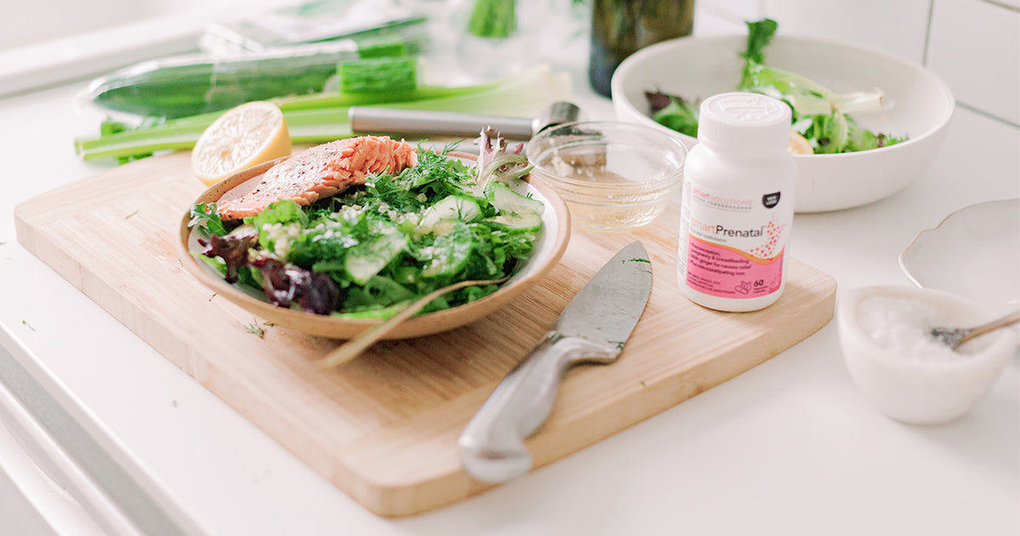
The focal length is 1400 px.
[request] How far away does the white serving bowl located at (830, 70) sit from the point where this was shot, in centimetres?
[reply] 100.9 centimetres
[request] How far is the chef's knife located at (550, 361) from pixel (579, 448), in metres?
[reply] 0.048 metres
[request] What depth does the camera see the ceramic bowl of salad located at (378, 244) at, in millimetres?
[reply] 737 millimetres
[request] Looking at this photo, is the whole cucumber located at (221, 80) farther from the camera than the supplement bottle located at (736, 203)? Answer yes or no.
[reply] yes
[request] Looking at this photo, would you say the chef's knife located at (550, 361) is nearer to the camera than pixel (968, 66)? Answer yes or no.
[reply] yes
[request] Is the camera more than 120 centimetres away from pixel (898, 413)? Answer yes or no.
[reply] no
